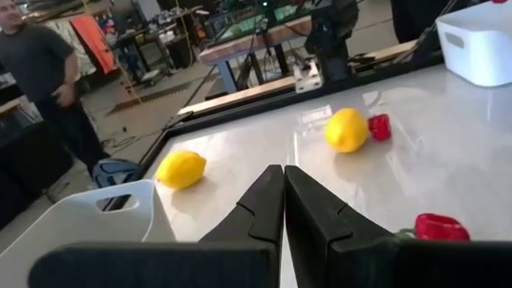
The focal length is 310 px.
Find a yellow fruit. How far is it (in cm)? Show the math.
Location: (180, 173)
Edges: (158, 169), (203, 169)
Apparent size = 203 - 158 = 45 px
Physical size: about 6.4 cm
Distance from the camera = focal length * physical size / apparent size = 310 * 6.4 / 45 = 44.1 cm
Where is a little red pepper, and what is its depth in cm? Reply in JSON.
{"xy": [437, 228], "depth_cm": 22.6}
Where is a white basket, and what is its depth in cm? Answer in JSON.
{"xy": [74, 223], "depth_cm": 35.6}
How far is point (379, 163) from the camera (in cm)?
35.2
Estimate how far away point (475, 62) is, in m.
0.405
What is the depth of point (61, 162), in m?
3.010
